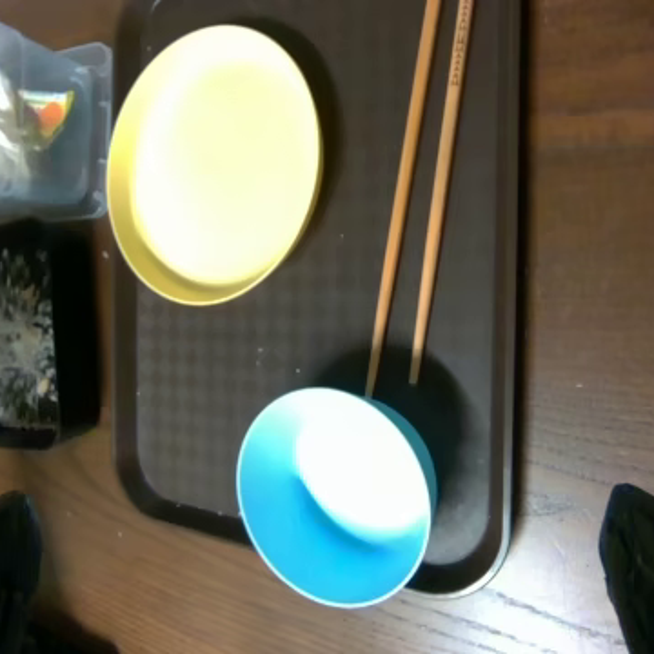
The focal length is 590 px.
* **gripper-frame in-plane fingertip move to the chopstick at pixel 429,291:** 6.6 cm right, 4.9 cm down.
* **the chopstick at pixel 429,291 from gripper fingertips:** 25.1 cm.
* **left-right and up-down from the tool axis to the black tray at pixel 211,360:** 7.1 cm left, 12.5 cm down.
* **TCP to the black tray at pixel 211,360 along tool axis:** 29.6 cm.
